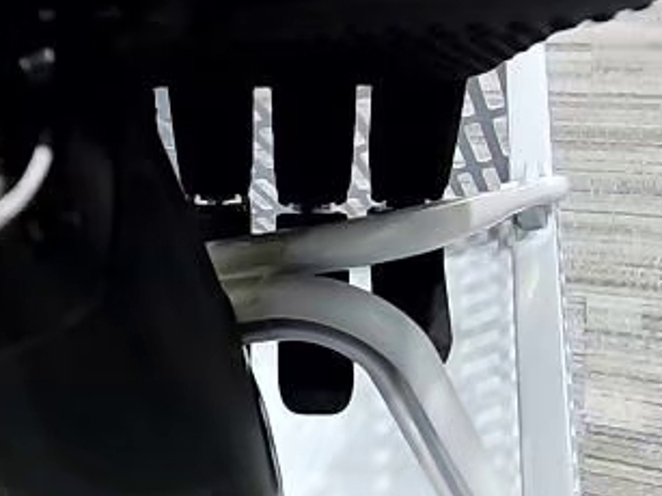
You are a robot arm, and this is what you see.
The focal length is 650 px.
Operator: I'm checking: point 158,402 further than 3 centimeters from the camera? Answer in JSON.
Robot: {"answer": true}
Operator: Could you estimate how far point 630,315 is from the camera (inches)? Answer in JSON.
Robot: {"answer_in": 28.6}
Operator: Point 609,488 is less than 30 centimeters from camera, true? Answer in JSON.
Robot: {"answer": false}
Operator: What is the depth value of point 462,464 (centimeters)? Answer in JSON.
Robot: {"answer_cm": 10.0}
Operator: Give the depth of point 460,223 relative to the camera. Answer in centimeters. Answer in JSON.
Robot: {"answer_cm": 11.5}
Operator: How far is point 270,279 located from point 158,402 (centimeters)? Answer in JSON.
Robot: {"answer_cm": 2.9}
